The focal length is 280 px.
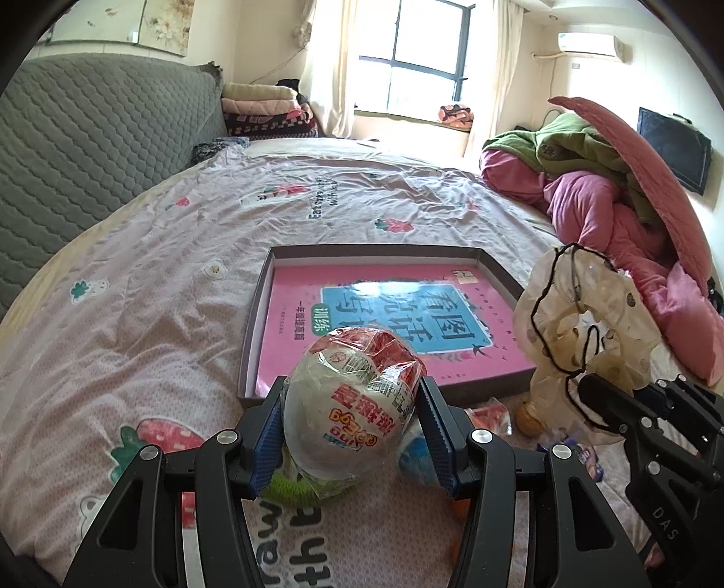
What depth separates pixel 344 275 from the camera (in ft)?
1.14

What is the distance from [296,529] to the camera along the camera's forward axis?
131 millimetres

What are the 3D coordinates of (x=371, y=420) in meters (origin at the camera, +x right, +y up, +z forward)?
(0.005, -0.037, 0.089)

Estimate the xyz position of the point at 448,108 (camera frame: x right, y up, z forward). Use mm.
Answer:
(950, 2116, 2252)

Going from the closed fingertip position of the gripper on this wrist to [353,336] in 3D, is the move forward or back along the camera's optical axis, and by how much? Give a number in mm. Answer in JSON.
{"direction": "back", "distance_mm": 19}

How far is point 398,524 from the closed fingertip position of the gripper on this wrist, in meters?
0.11

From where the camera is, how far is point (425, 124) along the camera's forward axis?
2.40m

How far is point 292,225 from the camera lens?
45.5 centimetres

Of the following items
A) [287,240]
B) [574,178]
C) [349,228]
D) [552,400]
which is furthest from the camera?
[574,178]

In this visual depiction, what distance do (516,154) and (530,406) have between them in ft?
3.27

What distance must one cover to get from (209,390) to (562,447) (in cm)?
23.5

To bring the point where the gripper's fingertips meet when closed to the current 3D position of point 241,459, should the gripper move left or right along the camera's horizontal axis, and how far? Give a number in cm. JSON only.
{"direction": "left", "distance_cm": 3.4}

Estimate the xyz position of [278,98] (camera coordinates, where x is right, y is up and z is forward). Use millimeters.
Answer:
(-513, 1375, 1380)

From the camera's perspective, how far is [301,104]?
166.3 centimetres

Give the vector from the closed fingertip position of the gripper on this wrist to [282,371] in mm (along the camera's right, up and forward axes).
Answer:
(-63, -16, 93)

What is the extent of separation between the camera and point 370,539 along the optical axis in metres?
0.13

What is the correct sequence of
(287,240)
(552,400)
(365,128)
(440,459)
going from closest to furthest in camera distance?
1. (440,459)
2. (552,400)
3. (287,240)
4. (365,128)

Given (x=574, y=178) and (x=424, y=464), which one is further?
(x=574, y=178)

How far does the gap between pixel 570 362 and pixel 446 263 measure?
288 millimetres

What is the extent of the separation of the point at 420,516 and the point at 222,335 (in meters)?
0.23

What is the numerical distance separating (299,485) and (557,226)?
2.751ft

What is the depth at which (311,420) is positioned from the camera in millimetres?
88

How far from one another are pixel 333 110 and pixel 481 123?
156.3 centimetres

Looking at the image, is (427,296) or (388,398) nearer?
(388,398)

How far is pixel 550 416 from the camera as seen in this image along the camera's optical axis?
12.7cm

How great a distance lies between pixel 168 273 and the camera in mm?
308
